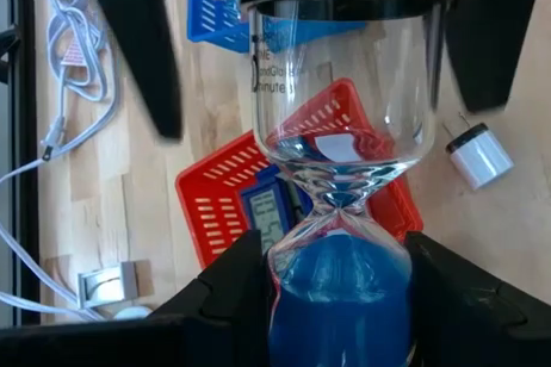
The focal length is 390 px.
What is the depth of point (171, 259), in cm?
35.1
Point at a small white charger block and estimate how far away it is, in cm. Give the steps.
Position in the image: (107, 285)
Edge pixels: (103, 270), (111, 303)
Size in the image = √((111 - 103)² + (303 - 270)²) = 34 px
Physical size ≈ 3.2 cm
Distance = focal length × physical size / size in the image = 390 × 3.2 / 34 = 36.7 cm
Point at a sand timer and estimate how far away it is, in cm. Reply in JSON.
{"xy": [346, 64], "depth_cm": 7.8}
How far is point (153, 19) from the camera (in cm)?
6.4
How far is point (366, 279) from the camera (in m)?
0.078
